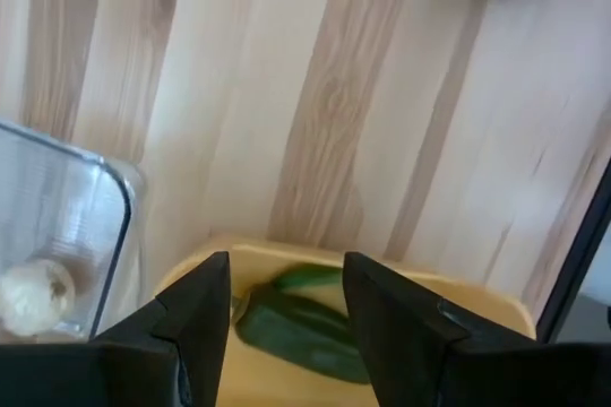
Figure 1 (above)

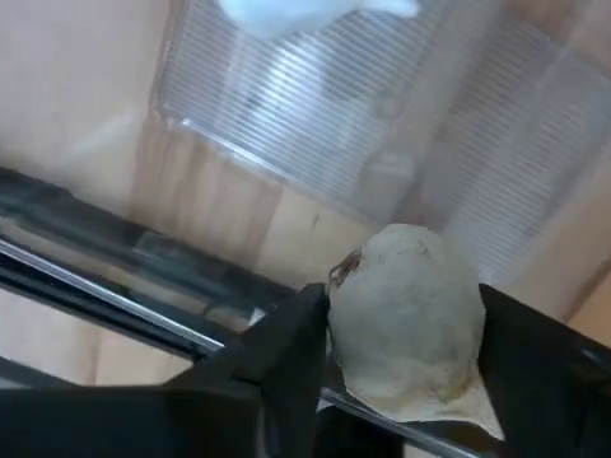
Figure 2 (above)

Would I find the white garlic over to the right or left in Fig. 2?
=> right
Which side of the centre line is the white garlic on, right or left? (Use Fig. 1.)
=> left
